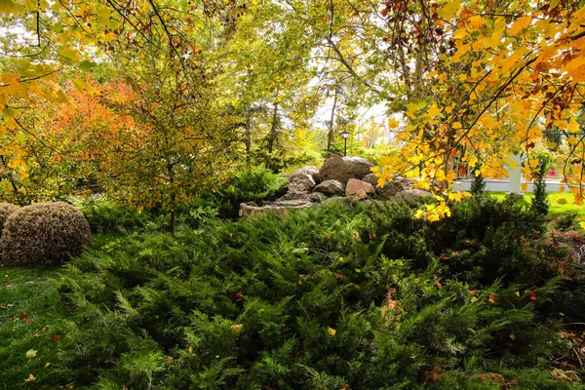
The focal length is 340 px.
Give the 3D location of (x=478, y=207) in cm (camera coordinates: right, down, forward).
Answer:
(199, 13, 369)

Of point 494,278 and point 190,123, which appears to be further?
point 190,123

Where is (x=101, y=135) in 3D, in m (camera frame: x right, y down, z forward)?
(-2.44, -0.77, 4.40)

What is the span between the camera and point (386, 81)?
203 inches

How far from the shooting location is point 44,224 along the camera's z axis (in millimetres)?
4883

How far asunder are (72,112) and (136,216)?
206 inches

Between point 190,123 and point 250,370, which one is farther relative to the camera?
point 190,123

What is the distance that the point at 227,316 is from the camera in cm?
239

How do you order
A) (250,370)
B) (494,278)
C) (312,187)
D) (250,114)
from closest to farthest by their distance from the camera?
(250,370) → (494,278) → (312,187) → (250,114)

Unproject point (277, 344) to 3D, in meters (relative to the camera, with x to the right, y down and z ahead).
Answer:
(-0.09, 0.94, 2.15)

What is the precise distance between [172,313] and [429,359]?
1.78 metres

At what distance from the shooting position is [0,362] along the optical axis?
2662 mm

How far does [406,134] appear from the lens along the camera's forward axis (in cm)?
186

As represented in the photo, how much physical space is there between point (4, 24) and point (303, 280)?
15064 mm

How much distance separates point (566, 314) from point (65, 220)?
6.05 meters

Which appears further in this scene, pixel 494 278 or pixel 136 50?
pixel 136 50

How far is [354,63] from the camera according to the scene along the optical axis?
7.38m

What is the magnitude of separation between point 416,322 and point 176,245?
2.58 meters

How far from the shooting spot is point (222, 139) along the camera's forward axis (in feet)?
16.1

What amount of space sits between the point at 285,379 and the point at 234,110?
1059 centimetres

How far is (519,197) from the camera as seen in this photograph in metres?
8.84

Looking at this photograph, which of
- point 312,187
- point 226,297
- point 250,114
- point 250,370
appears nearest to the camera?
point 250,370

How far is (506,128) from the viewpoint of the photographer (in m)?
4.30
